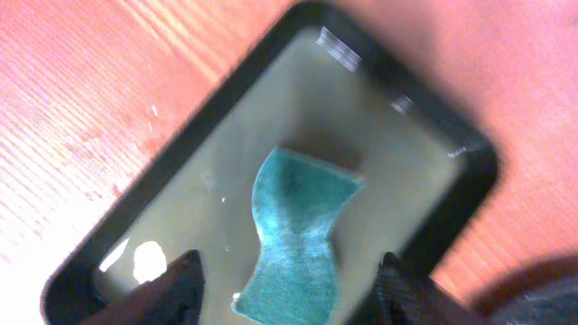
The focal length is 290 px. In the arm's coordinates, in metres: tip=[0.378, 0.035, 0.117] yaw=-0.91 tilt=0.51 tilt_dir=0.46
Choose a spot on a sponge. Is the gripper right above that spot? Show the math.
Sponge: at (303, 190)
Where the gripper would land: (272, 220)
Error right in the image: about 0.020 m
Error up in the image: about 0.020 m
Image right, in the arm's axes = (cos(yaw), sin(yaw)) = (cos(-0.91), sin(-0.91)) = (0.614, -0.790)
Image up, in the arm's axes = (-sin(yaw), cos(yaw)) = (0.790, 0.614)
Move = error right * image right + error up * image up = 0.020 * (0.614, -0.790) + 0.020 * (0.790, 0.614) = (0.028, -0.004) m
Target = tip + move = (0.378, 0.035) + (0.028, -0.004) = (0.406, 0.031) m
Length of the move = sqrt(0.028^2 + (-0.004)^2) = 0.028 m
Lined up (within 0.02 m)? 0.028 >= 0.02, so no
